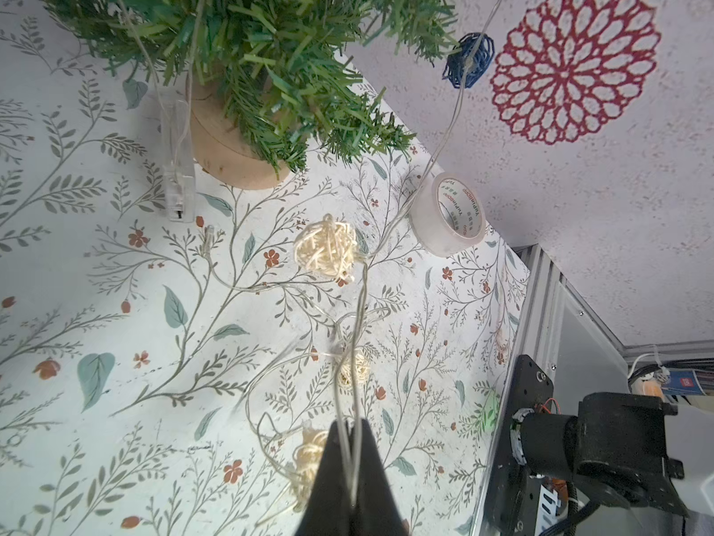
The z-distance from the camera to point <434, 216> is 14.6 in.
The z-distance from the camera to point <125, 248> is 9.0 in.
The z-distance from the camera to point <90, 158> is 9.2 in.
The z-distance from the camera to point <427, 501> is 11.5 in.
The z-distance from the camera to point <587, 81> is 14.5 in.
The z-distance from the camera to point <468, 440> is 13.4 in.
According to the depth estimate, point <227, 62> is 6.2 in from the camera.
